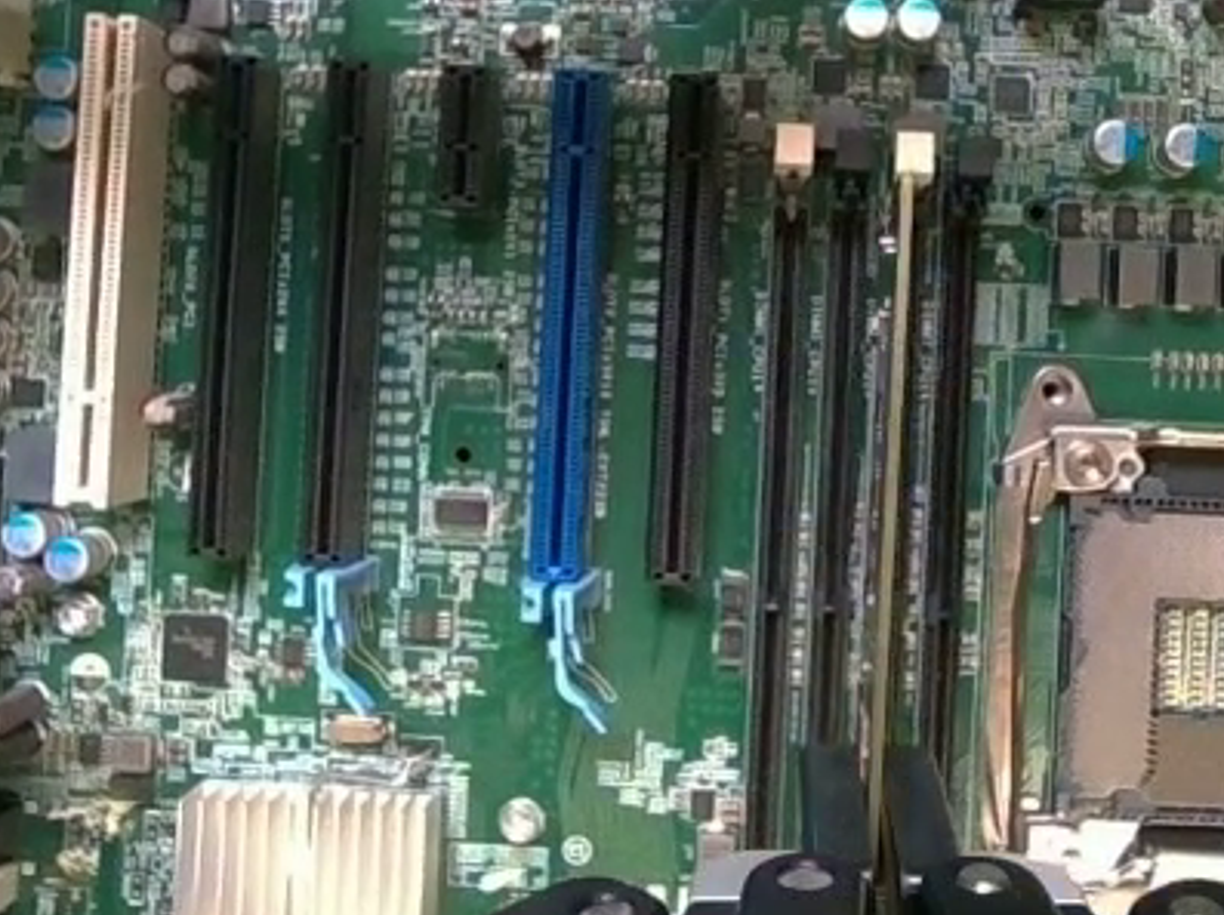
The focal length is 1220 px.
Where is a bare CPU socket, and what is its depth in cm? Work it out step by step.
Location: (1207, 633)
Opposite edges: (1193, 820), (1207, 503)
Span in pixels = sqrt((1207 - 1193)^2 + (820 - 503)^2) = 317 px
Actual span: about 5.7 cm
Distance = focal length * actual span / span in pixels = 1220 * 5.7 / 317 = 21.9 cm
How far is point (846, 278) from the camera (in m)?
0.220
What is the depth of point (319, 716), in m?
0.221
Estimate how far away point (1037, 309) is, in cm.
22.2
